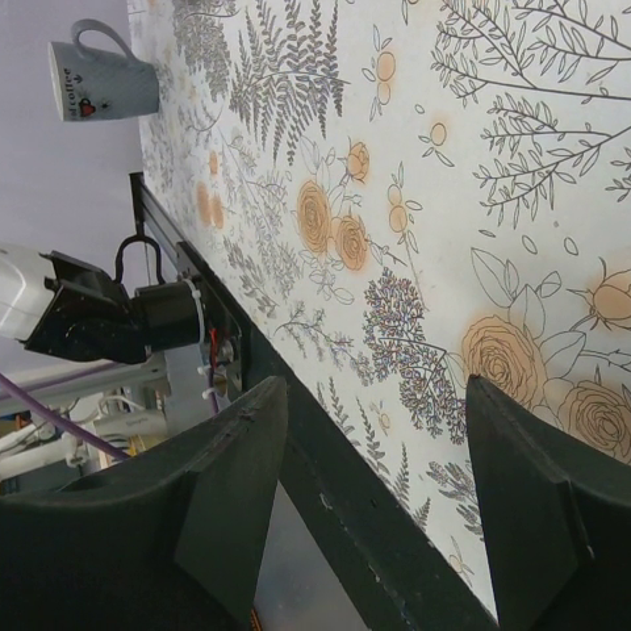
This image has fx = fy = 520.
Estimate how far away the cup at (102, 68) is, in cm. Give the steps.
Actual size ~ 8.5 cm
Edge pixels: (53, 76), (145, 62)
Size in the image = sqrt((145 - 53)**2 + (76 - 62)**2) = 93 px
Distance = focal length * actual size / size in the image = 520 * 8.5 / 93 = 47.5 cm
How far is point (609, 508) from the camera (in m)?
0.056
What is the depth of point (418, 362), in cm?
22.7
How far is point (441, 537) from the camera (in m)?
0.238
